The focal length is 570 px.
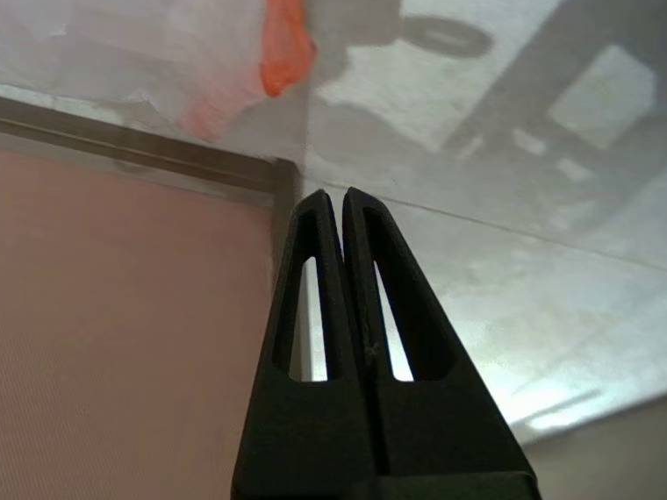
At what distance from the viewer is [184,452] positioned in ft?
0.950

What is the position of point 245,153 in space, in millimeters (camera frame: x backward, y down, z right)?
(-447, -76, -71)

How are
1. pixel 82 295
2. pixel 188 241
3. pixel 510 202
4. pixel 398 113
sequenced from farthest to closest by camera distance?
pixel 510 202, pixel 398 113, pixel 188 241, pixel 82 295

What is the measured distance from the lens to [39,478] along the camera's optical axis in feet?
0.822

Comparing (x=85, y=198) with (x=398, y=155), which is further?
(x=398, y=155)

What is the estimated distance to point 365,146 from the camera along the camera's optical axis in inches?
18.43

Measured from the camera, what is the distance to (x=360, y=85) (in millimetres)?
426

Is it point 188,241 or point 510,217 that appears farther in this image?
point 510,217

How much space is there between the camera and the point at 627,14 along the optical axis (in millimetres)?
408

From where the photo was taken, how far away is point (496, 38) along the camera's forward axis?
41.0 cm

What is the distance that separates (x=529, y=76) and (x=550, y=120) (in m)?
0.051

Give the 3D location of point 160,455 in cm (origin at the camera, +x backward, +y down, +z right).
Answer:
(-28.3, 10.3, -8.7)

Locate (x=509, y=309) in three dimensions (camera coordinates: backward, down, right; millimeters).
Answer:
(-668, 66, 196)

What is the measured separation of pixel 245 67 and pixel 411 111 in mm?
134

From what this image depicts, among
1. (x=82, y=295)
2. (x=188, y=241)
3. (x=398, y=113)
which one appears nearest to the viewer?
(x=82, y=295)

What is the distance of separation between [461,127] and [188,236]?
0.235m

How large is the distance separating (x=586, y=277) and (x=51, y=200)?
0.533m

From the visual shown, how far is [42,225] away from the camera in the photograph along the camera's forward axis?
32.9 cm

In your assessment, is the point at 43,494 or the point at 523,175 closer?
the point at 43,494

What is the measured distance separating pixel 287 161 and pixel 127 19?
0.530 ft

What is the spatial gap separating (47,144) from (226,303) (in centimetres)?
16.2

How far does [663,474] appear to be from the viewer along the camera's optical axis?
0.819 metres

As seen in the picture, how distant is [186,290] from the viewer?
1.140ft
